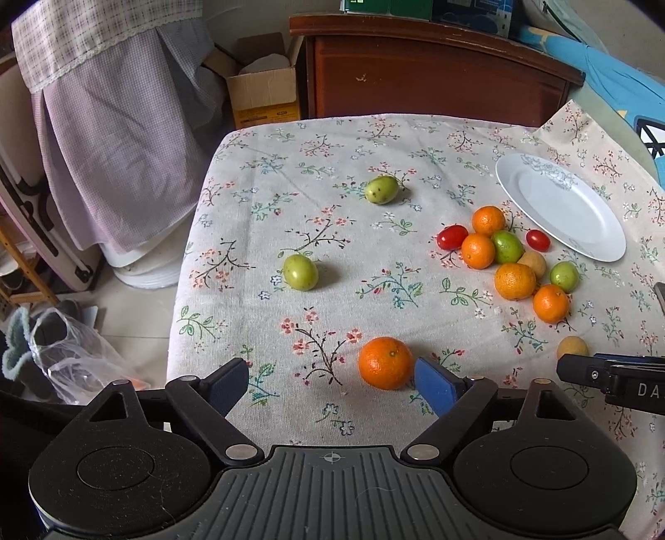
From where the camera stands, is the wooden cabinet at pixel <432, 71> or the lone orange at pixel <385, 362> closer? the lone orange
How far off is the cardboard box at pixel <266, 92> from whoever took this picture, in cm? 46.3 centimetres
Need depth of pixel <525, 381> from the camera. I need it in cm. 17.8 centimetres
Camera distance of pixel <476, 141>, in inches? 14.8 inches
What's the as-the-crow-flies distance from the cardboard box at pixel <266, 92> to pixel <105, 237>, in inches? 16.5 inches
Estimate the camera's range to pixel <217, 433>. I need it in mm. 66 millimetres
